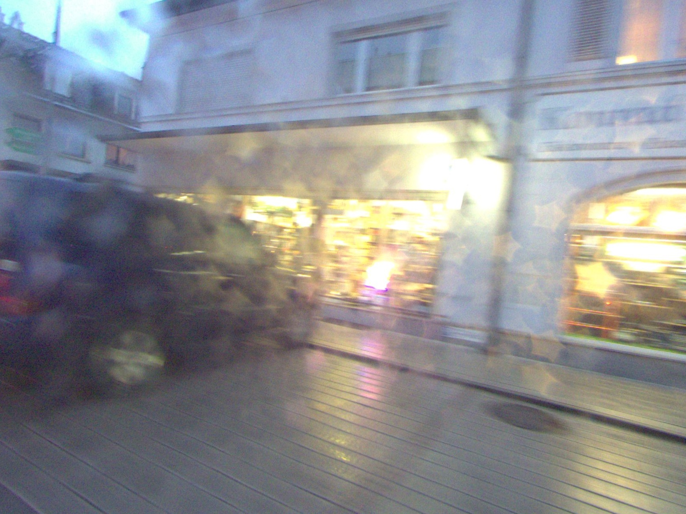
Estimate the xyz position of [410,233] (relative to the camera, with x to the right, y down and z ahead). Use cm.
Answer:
(136, -46, 861)

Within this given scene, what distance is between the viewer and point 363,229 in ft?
40.1

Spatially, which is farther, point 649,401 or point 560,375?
point 560,375

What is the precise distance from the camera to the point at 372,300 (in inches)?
350

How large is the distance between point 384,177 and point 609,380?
198 inches

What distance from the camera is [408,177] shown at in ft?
27.0

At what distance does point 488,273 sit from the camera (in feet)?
24.4

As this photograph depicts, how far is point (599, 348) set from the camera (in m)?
6.50

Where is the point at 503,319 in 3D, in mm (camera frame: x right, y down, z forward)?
(2756, 1042, 7275)

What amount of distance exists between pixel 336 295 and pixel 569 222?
4572 millimetres

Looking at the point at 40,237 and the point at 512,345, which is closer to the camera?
the point at 40,237

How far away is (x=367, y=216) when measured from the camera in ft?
40.0

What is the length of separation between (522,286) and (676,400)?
250 centimetres

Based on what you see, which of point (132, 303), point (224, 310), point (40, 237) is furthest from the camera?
point (224, 310)

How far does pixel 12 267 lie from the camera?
2.93 m

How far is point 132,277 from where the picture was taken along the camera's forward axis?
11.9 feet

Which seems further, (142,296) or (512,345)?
(512,345)

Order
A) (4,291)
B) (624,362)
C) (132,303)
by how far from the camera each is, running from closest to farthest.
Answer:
1. (4,291)
2. (132,303)
3. (624,362)

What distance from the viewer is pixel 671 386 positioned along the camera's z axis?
606 cm

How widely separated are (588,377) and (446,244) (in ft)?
9.98

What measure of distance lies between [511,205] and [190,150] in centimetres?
798

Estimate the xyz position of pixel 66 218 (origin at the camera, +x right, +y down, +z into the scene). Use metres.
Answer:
(-2.14, -0.29, 3.27)

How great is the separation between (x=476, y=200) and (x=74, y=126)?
21.0 meters
